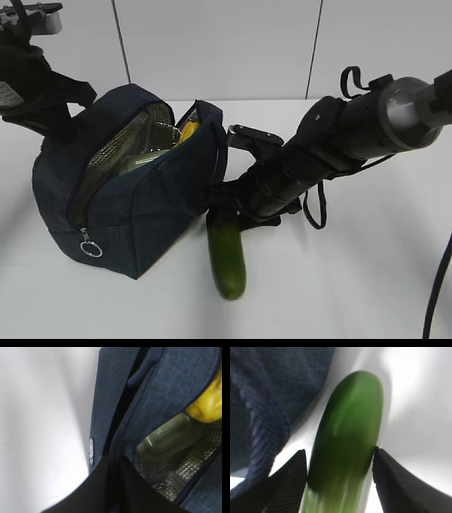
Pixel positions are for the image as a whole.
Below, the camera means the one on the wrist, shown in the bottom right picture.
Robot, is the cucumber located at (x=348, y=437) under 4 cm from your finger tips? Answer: Yep.
